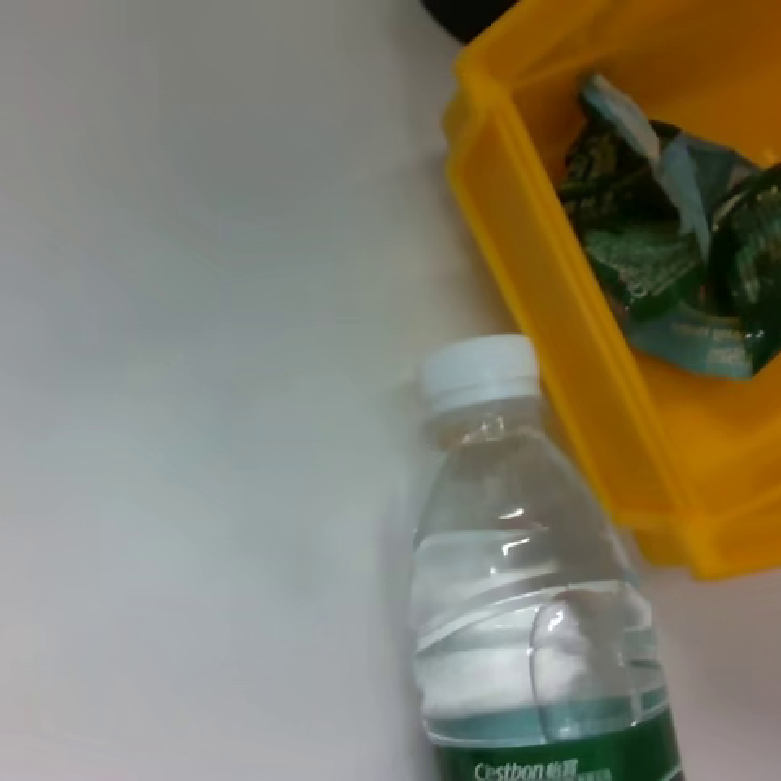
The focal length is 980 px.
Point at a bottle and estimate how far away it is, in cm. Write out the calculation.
Position in the image: (539, 676)
Edges: (412, 591), (621, 551)
Apparent size = sqrt((621 - 412)^2 + (591 - 551)^2) = 213 px
Real size: about 5.3 cm
Depth = focal length * real size / apparent size = 980 * 5.3 / 213 = 24.4 cm
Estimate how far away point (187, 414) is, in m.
0.271
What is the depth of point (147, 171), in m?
0.282
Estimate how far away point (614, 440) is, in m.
0.242
